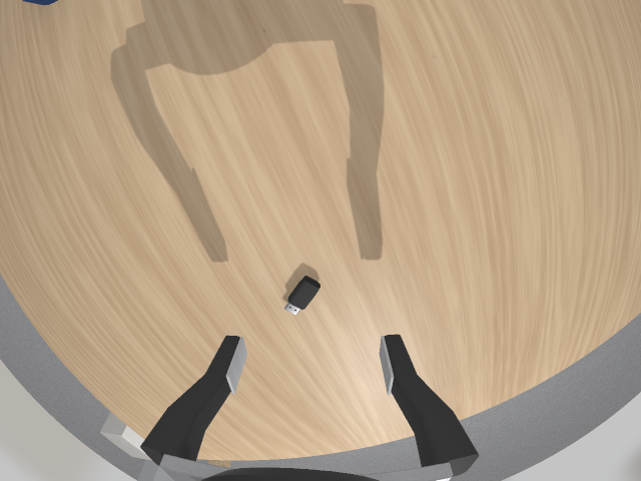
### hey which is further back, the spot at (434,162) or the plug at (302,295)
The plug at (302,295)

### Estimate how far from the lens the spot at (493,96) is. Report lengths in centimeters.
11.2 centimeters

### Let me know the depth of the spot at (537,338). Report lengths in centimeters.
17.9 centimeters

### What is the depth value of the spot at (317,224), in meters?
0.143 meters

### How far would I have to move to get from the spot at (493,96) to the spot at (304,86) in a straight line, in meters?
0.095 meters

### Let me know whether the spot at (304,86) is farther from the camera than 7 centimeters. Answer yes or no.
Yes

